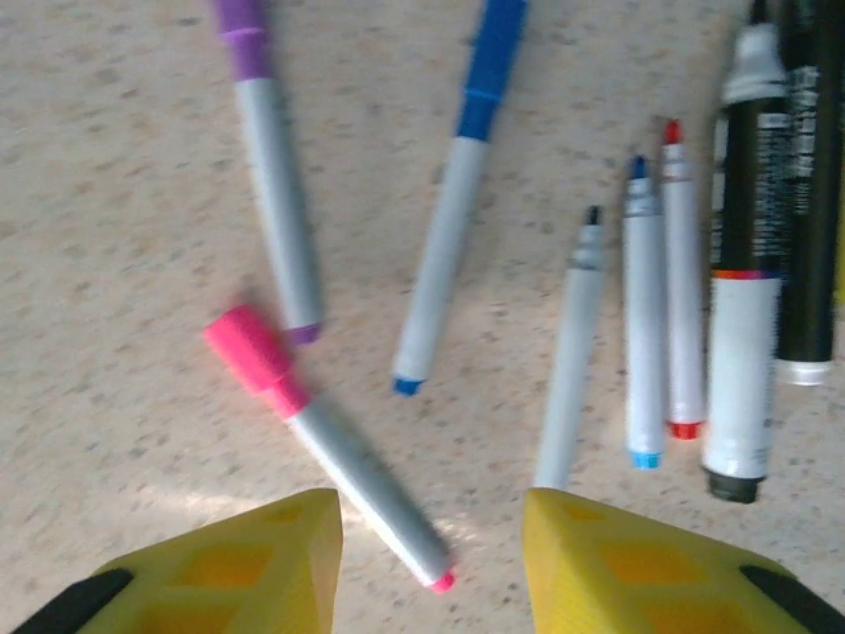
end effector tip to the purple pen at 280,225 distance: 9.3 cm
